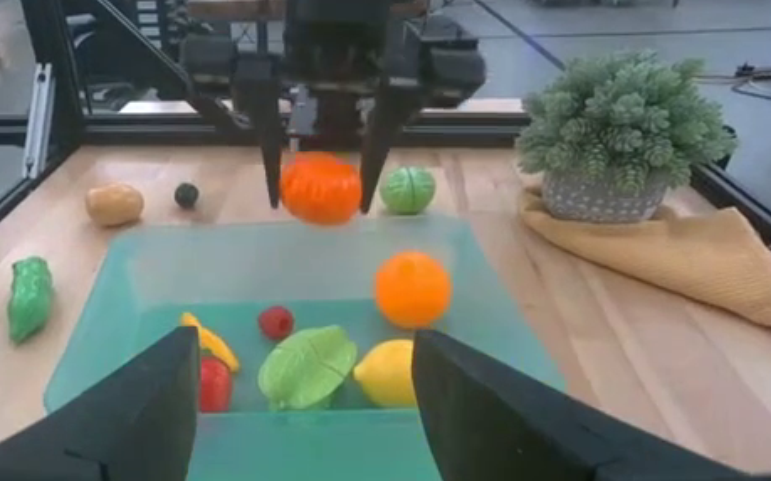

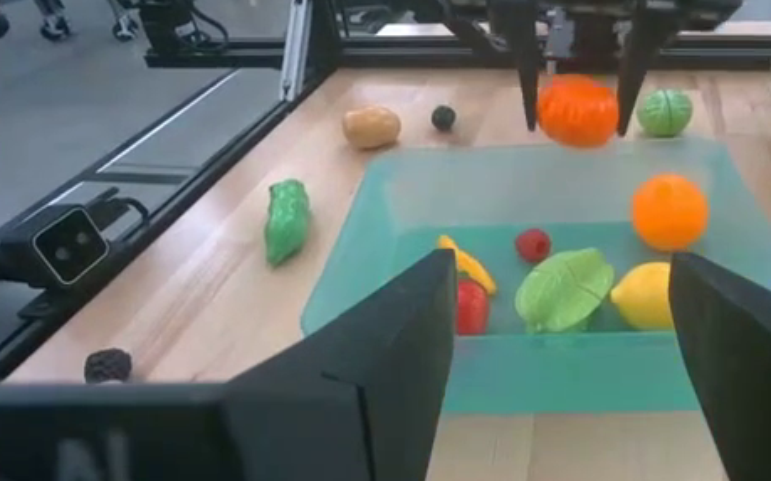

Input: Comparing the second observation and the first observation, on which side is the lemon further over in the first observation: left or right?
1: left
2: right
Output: 1: left
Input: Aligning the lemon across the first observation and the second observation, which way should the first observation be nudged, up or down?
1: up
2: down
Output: 1: up
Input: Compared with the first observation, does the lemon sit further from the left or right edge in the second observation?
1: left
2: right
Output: 1: left
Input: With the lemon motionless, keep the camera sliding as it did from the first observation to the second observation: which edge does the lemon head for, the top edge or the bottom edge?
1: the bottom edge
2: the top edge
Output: 2: the top edge
